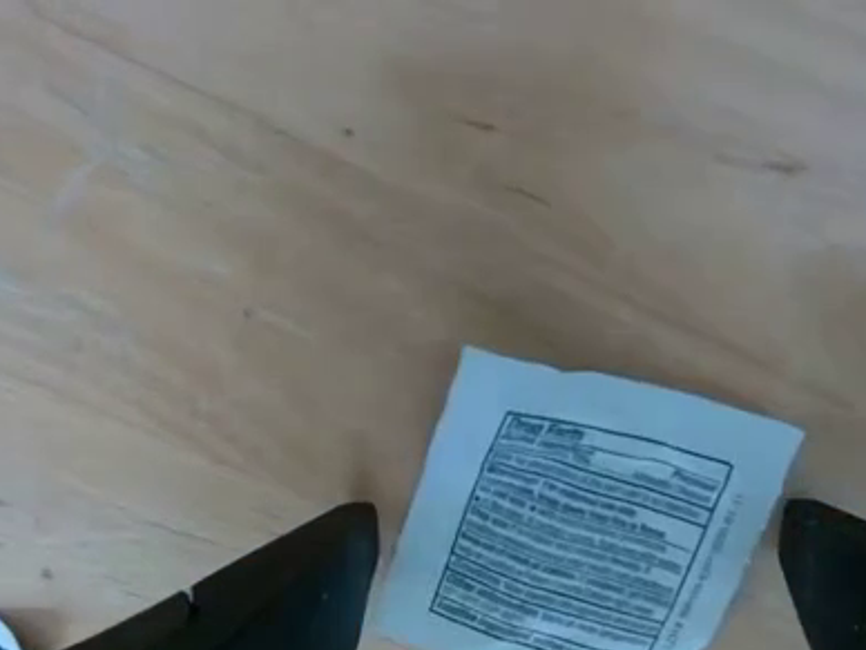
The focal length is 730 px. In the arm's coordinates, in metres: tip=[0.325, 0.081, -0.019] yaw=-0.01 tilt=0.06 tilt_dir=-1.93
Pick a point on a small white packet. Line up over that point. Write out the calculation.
Small white packet: pixel (594, 501)
Spot straight below the gripper: (571, 526)
Error right in the image: about 0.002 m
Error up in the image: about 0.012 m
Image right, in the arm's axes = (cos(yaw), sin(yaw)) = (cos(-0.01), sin(-0.01)) = (1.000, -0.010)
Image up, in the arm's axes = (-sin(yaw), cos(yaw)) = (0.010, 1.000)
Move = error right * image right + error up * image up = 0.002 * (1.000, -0.010) + 0.012 * (0.010, 1.000) = (0.002, 0.012) m
New position = tip + move = (0.325, 0.081) + (0.002, 0.012) = (0.327, 0.093) m
Distance to move = sqrt(0.002^2 + 0.012^2) = 0.012 m
Lined up already (within 0.02 m)? 0.012 < 0.02, so yes
